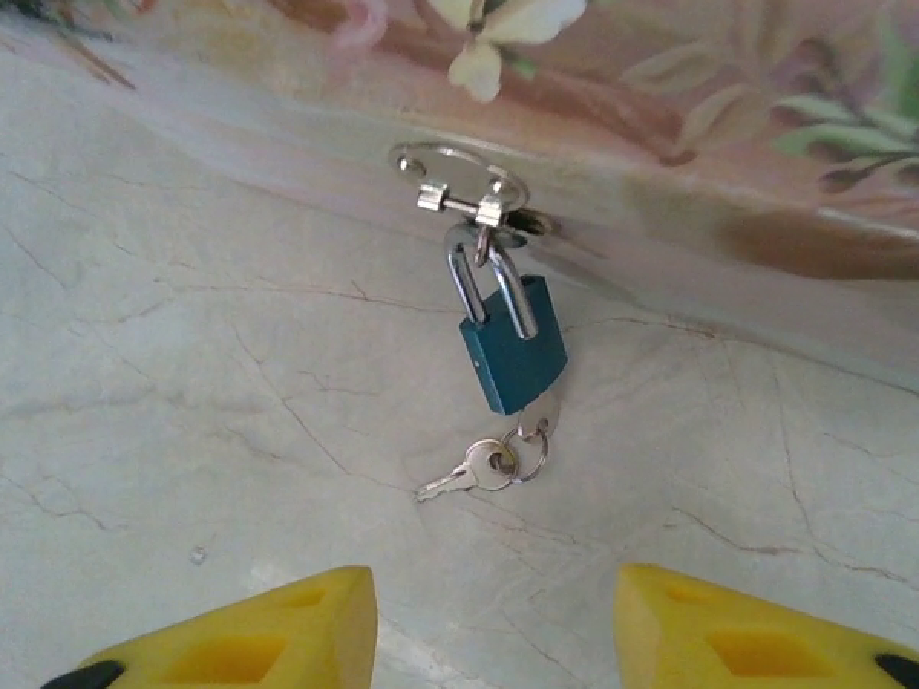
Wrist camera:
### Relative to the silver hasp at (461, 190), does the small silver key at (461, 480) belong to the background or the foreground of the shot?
the background

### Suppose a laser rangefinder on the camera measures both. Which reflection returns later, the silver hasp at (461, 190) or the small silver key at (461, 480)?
the small silver key

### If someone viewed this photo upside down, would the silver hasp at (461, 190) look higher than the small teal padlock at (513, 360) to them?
no

